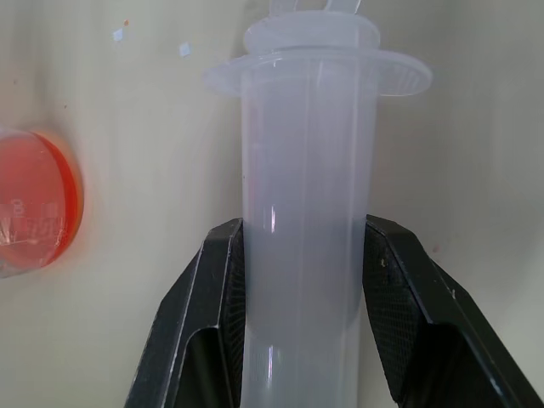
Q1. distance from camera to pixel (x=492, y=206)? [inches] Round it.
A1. About 4 in.

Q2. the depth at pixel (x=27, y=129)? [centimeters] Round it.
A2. Roughly 15 cm.

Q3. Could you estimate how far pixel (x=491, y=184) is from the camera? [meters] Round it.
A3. Roughly 0.09 m from the viewpoint.

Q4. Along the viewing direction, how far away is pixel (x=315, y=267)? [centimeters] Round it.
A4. 8 cm.

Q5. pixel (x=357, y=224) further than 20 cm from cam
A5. No.

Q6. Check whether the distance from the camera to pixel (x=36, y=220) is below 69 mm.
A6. No.

